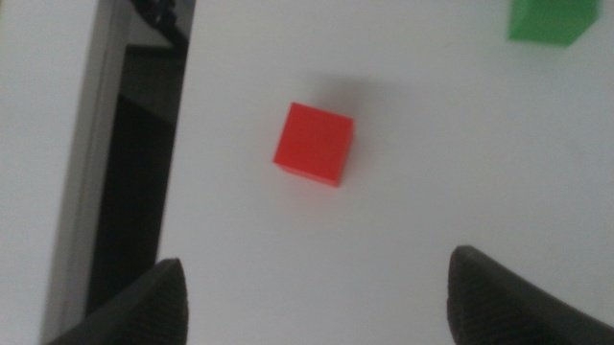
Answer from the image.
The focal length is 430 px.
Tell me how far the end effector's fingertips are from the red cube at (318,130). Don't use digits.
two hundred thirteen millimetres
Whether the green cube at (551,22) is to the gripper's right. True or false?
true
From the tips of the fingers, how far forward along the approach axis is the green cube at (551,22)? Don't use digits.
two hundred fifty-one millimetres
